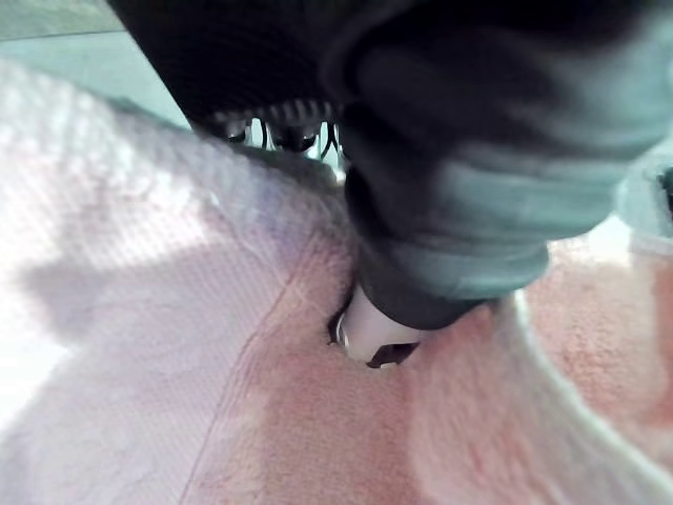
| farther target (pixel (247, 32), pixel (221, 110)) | Pixel (221, 110). |
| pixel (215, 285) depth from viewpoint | 126 mm. |
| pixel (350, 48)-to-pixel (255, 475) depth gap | 51 mm. |
